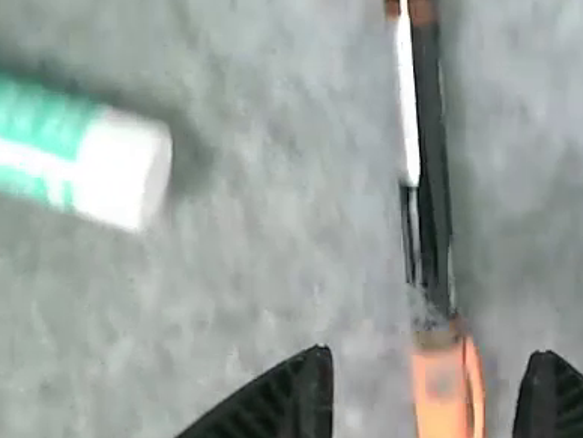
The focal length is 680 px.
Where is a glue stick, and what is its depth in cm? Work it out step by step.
Position in the image: (41, 154)
Endpoints: (9, 193), (43, 85)
Span in pixels = √((43 − 9)² + (193 − 85)²) = 113 px
Physical span ≈ 2.2 cm
Depth = focal length × physical span ÷ span in pixels = 680 × 2.2 ÷ 113 = 13.2 cm
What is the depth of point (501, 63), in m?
0.139
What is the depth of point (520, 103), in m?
0.142
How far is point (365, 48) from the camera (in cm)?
13.8
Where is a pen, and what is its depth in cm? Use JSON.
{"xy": [424, 197], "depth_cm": 14.2}
